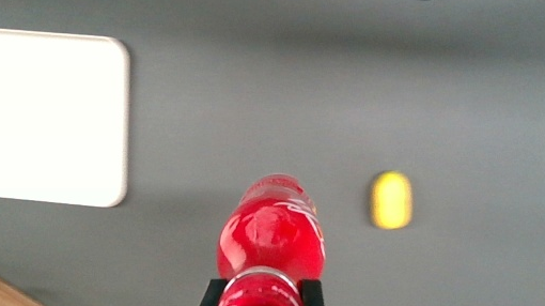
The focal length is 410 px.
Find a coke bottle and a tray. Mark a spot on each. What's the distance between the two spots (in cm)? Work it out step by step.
Coke bottle: pixel (269, 231), depth ~ 16.4 cm
Tray: pixel (29, 116), depth ~ 64.3 cm
Gap in the image plane ~ 40.9 cm
Depth gap = 64.3 - 16.4 = 47.9 cm
Total distance = sqrt(gap in the image plane**2 + depth gap**2) = sqrt(40.9**2 + 47.9**2) = 63.0 cm
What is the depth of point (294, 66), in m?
0.619
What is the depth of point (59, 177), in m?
0.654
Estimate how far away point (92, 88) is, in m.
0.634
